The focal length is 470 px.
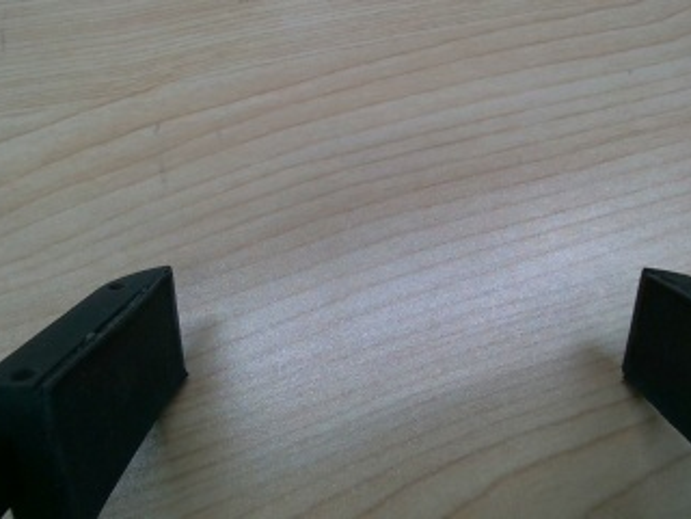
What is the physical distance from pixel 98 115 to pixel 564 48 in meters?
0.137

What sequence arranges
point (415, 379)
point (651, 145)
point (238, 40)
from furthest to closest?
point (238, 40)
point (651, 145)
point (415, 379)

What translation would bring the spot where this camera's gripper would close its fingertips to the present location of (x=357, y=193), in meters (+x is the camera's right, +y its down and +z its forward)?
(-0.010, -0.024, 0.004)

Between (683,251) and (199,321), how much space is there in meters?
0.114

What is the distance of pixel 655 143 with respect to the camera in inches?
4.82

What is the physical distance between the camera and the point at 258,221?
0.115m

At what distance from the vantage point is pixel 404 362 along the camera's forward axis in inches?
3.91

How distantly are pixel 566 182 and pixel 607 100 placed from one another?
3.3cm

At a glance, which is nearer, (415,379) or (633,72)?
(415,379)

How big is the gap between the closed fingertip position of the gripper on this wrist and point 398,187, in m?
0.026

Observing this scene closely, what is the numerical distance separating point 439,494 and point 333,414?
0.025 m

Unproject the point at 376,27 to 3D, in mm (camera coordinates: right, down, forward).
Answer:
(10, -72, 144)

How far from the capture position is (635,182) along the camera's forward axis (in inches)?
4.61

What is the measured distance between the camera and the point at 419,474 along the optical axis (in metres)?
0.090

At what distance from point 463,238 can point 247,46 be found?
0.088 meters

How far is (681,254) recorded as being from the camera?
10.8cm

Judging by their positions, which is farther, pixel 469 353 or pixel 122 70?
pixel 122 70

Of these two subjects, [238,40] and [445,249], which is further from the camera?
[238,40]

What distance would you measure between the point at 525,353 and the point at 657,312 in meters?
0.028

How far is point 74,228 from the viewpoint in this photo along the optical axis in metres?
0.115

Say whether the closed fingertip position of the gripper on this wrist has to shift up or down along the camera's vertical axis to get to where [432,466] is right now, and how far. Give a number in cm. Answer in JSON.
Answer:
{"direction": "down", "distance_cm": 3.3}

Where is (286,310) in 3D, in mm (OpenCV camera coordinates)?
(-13, 11, 105)

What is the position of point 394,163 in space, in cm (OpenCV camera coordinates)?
(1.3, -2.5, 12.1)

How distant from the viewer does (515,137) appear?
0.124 meters

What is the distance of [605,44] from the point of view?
139 millimetres

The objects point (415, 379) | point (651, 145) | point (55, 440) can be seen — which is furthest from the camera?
point (651, 145)

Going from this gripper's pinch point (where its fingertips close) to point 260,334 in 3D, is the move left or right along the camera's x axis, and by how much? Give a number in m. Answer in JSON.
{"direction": "left", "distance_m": 0.032}
